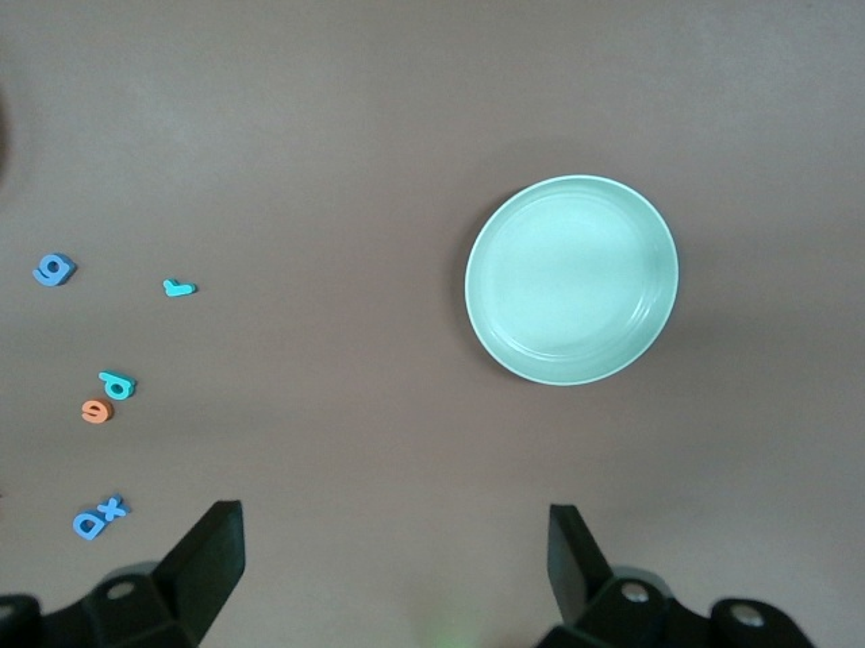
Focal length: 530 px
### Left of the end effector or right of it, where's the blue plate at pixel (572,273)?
Aligning the TCP with the blue plate requires a shift to the right.

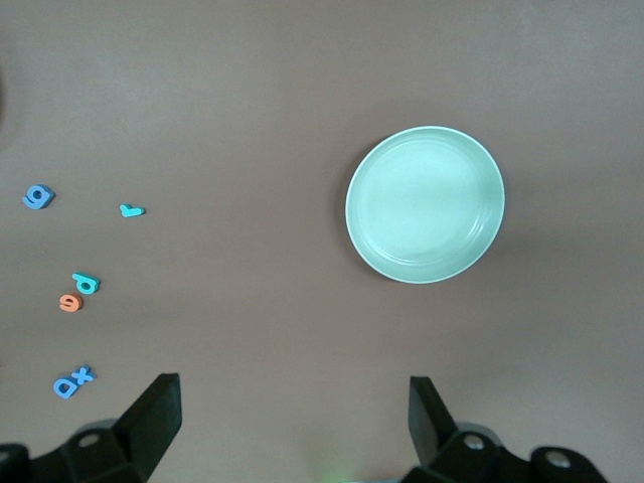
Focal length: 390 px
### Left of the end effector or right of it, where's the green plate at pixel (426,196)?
Aligning the TCP with the green plate requires a shift to the right.

